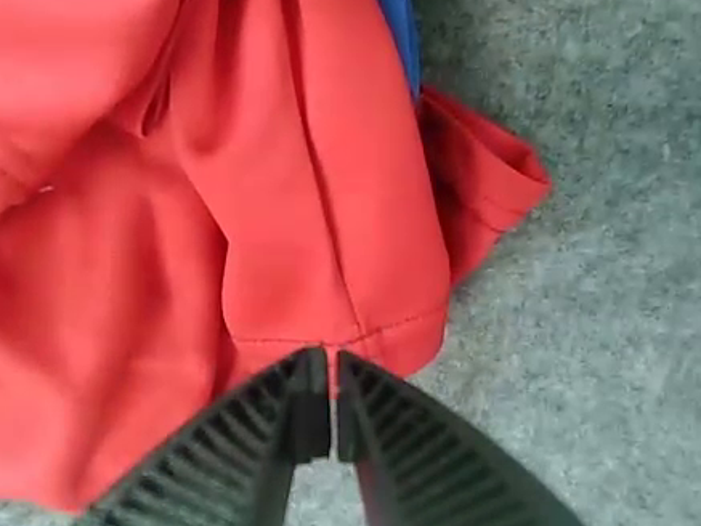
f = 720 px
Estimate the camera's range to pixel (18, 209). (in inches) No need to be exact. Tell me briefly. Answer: The depth is 7 inches.
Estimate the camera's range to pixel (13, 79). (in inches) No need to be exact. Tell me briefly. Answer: The depth is 5 inches.
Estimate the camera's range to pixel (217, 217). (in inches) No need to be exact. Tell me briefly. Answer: The depth is 7 inches.
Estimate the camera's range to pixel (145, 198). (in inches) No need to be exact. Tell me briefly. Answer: The depth is 7 inches.
